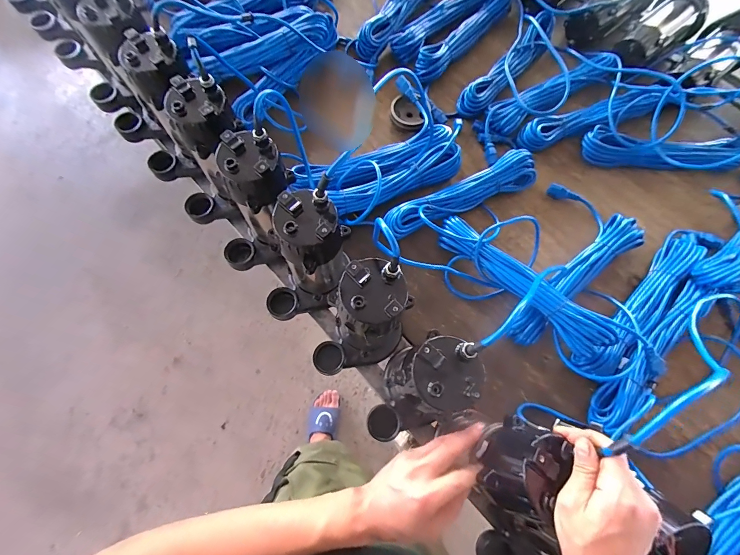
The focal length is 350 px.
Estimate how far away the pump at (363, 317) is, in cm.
50.9
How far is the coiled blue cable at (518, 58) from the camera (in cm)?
80.4
